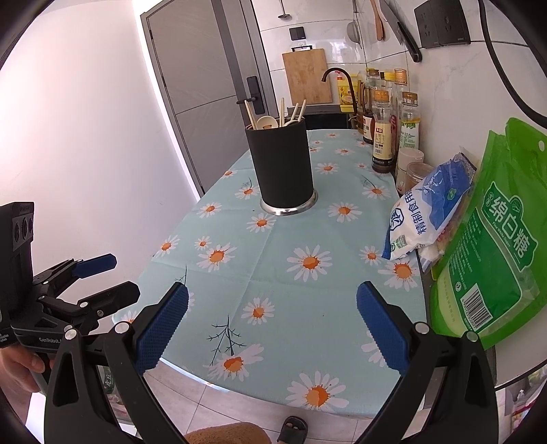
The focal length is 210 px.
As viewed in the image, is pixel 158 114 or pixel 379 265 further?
pixel 158 114

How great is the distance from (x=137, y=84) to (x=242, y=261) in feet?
5.655

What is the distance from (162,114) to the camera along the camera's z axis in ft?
4.700

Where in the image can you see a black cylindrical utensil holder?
(284, 164)

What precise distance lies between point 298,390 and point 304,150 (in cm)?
35.2

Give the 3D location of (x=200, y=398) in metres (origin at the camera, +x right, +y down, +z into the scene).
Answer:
(-0.382, 0.925, 0.800)

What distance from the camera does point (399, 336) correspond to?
60mm

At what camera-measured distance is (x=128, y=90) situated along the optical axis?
1.050 meters

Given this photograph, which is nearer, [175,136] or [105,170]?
[105,170]

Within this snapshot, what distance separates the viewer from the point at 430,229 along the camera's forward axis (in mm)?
223

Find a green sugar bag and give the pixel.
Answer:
(492, 239)

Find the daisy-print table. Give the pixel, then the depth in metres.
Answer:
(291, 236), 0.349 metres

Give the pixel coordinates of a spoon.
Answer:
(265, 121)

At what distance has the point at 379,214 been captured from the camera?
1.122 feet

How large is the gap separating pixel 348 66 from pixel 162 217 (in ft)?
5.794

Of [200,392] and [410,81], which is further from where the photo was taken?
[200,392]

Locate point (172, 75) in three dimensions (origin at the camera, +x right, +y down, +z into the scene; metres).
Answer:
(-0.773, -1.186, 1.192)

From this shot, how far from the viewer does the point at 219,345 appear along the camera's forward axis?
223 mm

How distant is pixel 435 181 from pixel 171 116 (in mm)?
1845

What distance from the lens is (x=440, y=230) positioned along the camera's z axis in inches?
7.80

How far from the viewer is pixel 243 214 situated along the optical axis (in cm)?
42.8
